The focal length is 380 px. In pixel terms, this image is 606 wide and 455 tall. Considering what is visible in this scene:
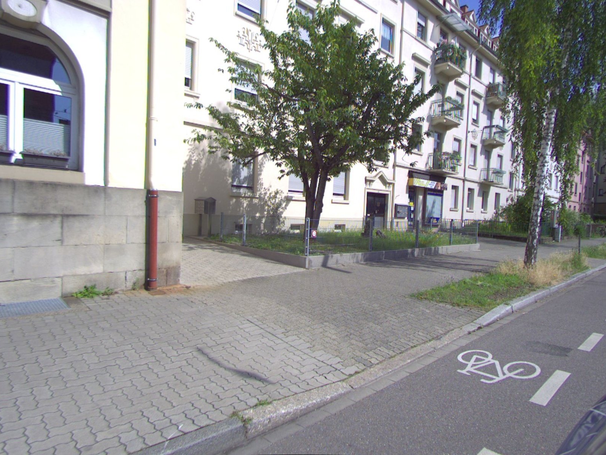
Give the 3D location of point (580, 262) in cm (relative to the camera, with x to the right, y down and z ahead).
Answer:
(885, 107, 1210)

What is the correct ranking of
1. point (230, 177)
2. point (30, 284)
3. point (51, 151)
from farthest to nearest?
point (230, 177)
point (51, 151)
point (30, 284)

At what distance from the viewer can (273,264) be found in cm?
877

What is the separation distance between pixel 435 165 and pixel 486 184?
9283 mm

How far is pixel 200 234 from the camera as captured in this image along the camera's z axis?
13.0 m

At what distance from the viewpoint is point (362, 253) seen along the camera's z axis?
10.1 m

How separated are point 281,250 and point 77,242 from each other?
5054 millimetres

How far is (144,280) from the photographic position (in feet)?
19.7

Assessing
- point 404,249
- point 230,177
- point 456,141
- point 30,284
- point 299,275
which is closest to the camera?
point 30,284

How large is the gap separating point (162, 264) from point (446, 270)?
688cm

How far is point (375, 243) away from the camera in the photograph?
11442mm

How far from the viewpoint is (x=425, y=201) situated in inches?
943

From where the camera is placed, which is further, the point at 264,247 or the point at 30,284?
the point at 264,247

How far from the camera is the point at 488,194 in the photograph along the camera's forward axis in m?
31.4

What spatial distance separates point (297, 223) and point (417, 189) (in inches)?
409

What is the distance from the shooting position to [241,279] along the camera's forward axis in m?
7.22

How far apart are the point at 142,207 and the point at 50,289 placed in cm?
164

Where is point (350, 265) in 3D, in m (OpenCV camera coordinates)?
(1.19, 0.91, 9.36)

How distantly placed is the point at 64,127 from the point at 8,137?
2.31 ft

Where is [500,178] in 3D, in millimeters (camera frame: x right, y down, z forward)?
(17059, -4066, 32640)

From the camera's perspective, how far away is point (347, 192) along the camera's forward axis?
18.9 meters

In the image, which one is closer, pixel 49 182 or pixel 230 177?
pixel 49 182

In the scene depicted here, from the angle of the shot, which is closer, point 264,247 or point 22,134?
point 22,134
